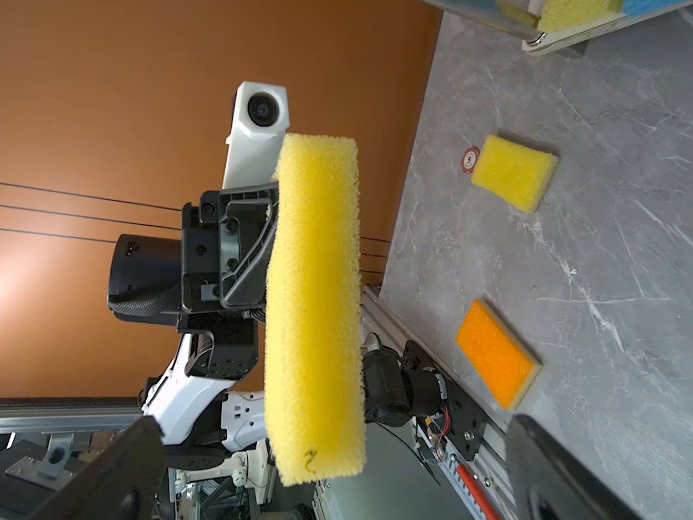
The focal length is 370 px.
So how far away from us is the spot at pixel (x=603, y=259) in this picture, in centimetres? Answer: about 40.2 cm
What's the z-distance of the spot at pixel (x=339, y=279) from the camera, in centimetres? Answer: about 12.9 cm
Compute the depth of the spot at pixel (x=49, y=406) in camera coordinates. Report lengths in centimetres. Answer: about 71.0 cm
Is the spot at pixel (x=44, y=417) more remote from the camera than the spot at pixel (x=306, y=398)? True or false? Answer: true
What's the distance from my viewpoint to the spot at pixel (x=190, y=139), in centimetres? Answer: about 66.4 cm
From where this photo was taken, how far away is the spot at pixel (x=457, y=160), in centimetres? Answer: about 62.6 cm
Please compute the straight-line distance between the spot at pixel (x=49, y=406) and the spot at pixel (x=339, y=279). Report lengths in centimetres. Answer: about 84.2 cm
